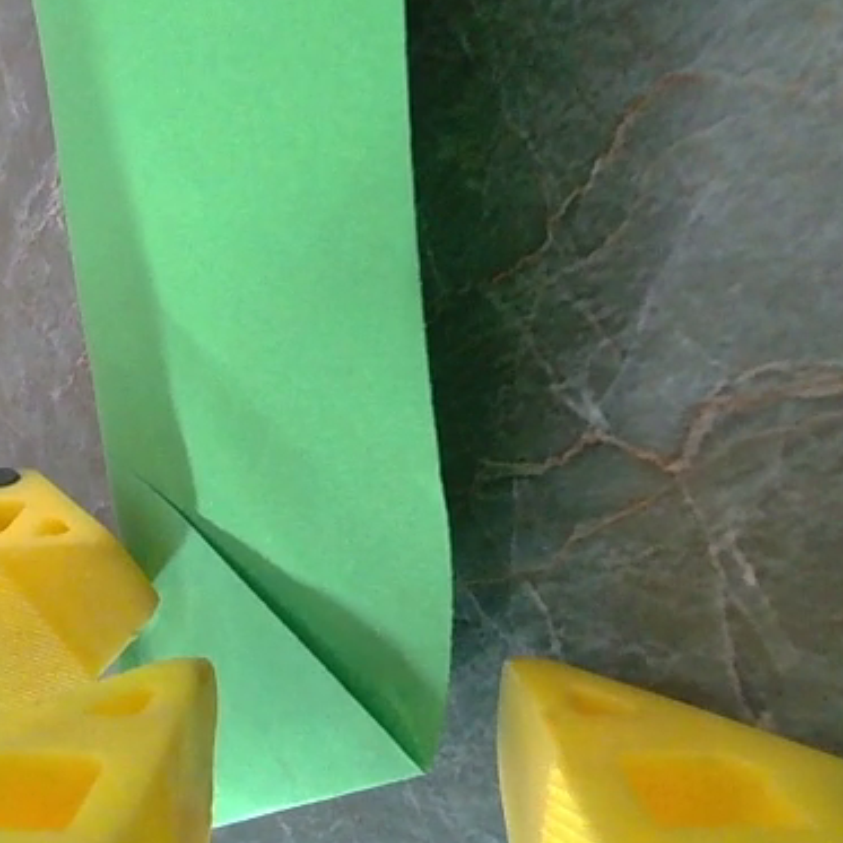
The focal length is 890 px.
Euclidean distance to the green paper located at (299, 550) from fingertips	0.02 m.
